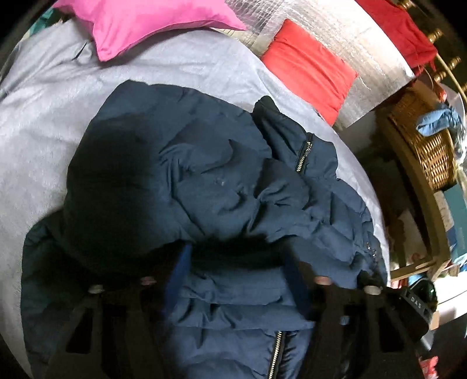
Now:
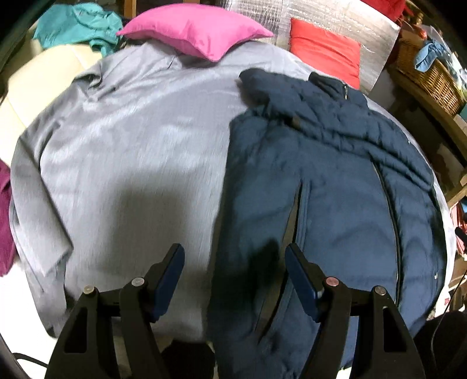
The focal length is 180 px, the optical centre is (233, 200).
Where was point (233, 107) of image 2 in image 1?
[55, 185]
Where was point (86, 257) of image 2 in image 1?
out of view
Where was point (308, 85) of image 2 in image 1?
[237, 124]
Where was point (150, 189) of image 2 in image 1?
out of view
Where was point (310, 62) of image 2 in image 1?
[282, 75]
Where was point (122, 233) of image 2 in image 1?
out of view
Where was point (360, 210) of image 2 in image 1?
out of view
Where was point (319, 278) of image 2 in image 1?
on the gripper
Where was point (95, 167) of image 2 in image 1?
out of view
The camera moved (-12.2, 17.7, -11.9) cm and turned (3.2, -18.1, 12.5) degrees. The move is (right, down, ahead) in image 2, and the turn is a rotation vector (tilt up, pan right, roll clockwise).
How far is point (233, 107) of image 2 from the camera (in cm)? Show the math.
Match in image 1: (55, 185)
Lens distortion: too large to triangulate
Estimated depth ≈ 26.6 cm
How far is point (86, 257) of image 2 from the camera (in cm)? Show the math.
Match in image 1: out of view, so can't triangulate
Estimated depth ≈ 13.1 cm
